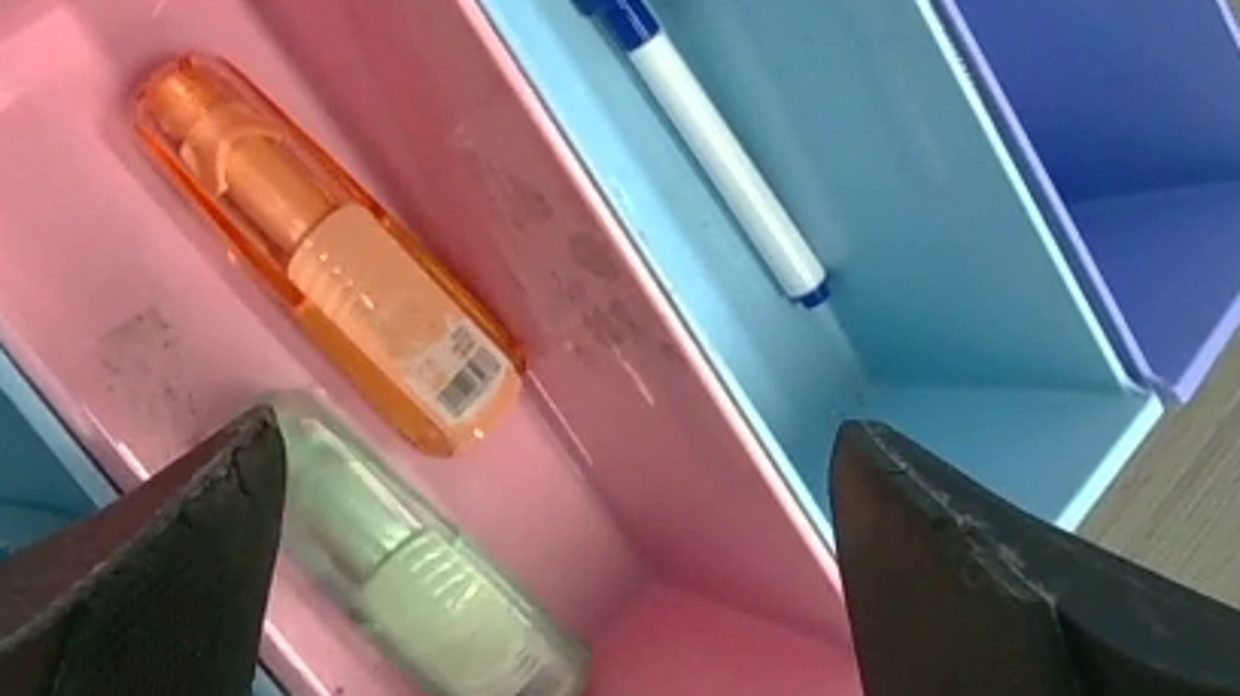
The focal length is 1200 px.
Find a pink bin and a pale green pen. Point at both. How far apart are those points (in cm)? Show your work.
Pink bin: at (47, 129), depth: about 20.0 cm
Pale green pen: at (436, 609), depth: about 21.5 cm
Gap in the image plane: about 10.6 cm
Depth gap = 21.5 - 20.0 = 1.5 cm
Straight-line distance = sqrt(gap in the image plane^2 + depth gap^2) = sqrt(10.6^2 + 1.5^2) = 10.7 cm
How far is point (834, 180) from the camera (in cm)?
25.0
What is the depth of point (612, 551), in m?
0.247
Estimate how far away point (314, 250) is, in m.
0.206
